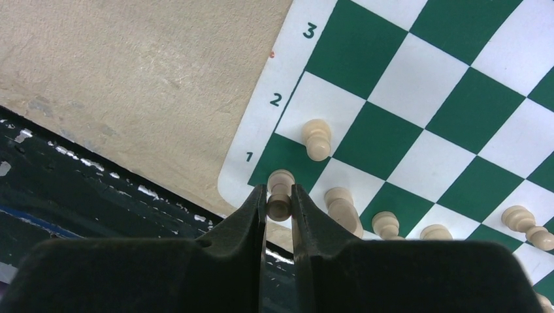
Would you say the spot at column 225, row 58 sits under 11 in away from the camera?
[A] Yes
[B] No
A

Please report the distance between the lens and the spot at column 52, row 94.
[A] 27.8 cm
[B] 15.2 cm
B

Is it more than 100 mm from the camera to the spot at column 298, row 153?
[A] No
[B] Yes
B

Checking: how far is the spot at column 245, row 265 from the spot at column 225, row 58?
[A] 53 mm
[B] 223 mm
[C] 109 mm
C

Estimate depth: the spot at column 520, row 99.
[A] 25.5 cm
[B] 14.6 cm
B

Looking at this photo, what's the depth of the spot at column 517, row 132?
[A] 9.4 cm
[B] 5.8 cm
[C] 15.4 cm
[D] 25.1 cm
C

